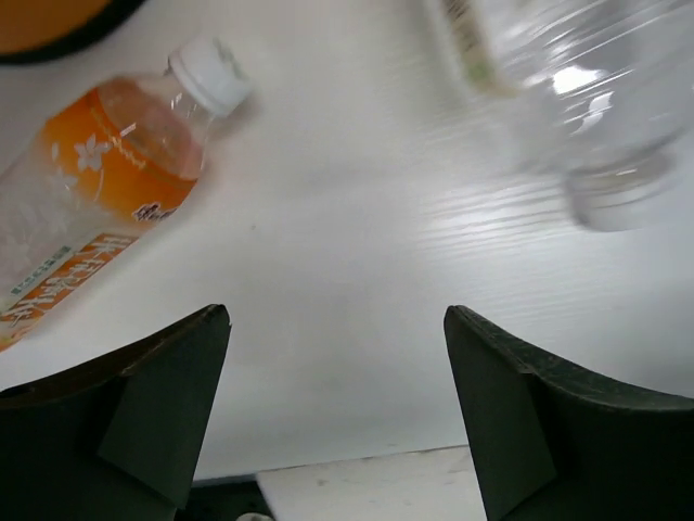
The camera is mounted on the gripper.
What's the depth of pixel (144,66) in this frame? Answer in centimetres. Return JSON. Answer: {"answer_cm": 20.6}
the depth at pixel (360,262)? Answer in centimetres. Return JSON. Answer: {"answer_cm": 24.6}
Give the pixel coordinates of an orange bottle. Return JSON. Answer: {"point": [98, 206]}
